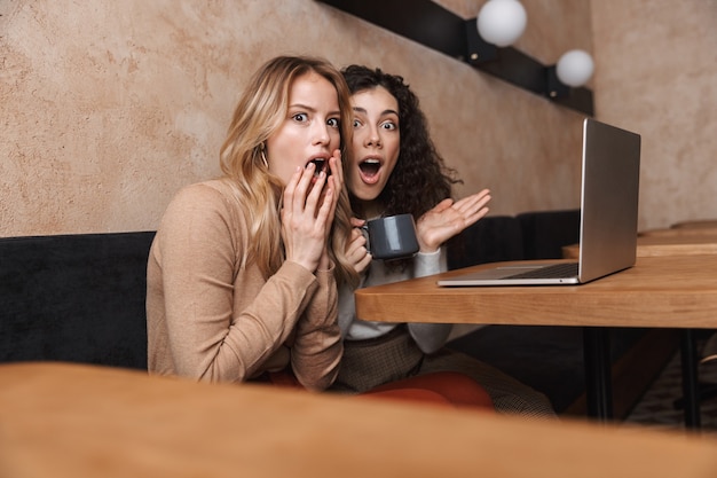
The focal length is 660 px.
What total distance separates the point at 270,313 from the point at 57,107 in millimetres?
635

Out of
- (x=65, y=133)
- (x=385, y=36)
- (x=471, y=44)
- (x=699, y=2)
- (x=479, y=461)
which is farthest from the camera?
(x=699, y=2)

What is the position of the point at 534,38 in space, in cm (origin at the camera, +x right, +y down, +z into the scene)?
(108, -123, 405)

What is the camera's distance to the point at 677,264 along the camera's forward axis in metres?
1.28

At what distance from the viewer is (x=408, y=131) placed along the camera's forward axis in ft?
6.24

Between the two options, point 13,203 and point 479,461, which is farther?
point 13,203

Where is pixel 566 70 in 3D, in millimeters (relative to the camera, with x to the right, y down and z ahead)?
(1285, -1041, 4098)

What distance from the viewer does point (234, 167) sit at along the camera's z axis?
1.31 m

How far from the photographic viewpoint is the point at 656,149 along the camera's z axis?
15.7 feet

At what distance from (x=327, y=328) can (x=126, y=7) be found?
844 mm

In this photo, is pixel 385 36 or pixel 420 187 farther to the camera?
pixel 385 36

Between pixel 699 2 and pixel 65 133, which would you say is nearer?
pixel 65 133

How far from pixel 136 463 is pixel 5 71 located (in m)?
1.20

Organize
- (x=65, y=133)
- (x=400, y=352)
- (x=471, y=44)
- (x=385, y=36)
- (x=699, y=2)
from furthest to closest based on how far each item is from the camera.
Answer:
(x=699, y=2) → (x=471, y=44) → (x=385, y=36) → (x=400, y=352) → (x=65, y=133)

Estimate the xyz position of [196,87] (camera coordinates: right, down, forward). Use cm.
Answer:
(-40, -38, 166)

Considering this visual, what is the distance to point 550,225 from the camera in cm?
334

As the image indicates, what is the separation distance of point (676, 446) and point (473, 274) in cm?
115

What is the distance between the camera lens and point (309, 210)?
1217mm

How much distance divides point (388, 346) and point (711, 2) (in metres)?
4.31

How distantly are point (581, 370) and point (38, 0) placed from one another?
1.77 metres

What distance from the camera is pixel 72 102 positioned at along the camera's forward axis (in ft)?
4.43

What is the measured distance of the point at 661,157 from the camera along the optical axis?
4.76 metres

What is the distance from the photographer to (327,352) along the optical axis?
1.27m
